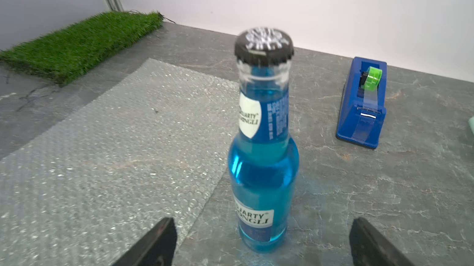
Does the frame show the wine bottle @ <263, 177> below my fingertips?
no
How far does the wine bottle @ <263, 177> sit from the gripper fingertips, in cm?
4.4 centimetres
